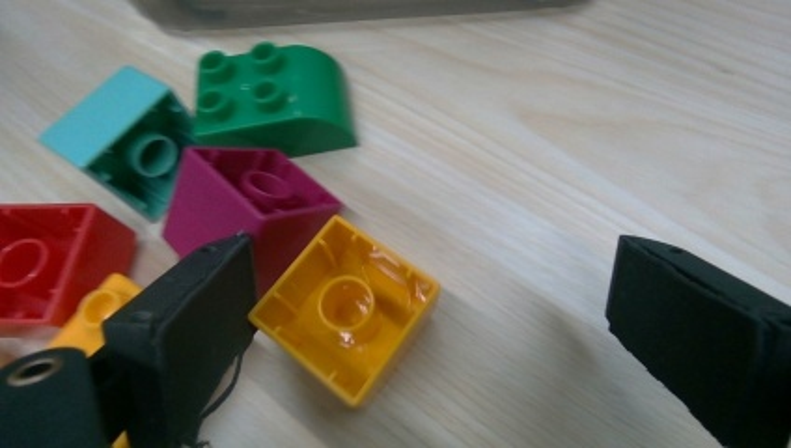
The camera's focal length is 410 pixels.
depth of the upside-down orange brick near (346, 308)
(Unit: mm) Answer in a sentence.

The distance from the camera to the upside-down orange brick near (346, 308) is 101 mm.

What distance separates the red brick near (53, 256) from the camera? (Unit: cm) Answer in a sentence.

The distance between the lens and the red brick near (53, 256) is 10 cm.

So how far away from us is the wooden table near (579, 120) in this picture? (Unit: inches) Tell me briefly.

The depth of the wooden table near (579, 120) is 5 in.

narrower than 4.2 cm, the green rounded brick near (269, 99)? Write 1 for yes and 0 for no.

1

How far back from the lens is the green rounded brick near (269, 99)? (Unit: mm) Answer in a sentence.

The green rounded brick near (269, 99) has a depth from the camera of 119 mm.

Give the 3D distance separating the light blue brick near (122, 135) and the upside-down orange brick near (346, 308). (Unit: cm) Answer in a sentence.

The direct distance between the light blue brick near (122, 135) and the upside-down orange brick near (346, 308) works out to 8 cm.

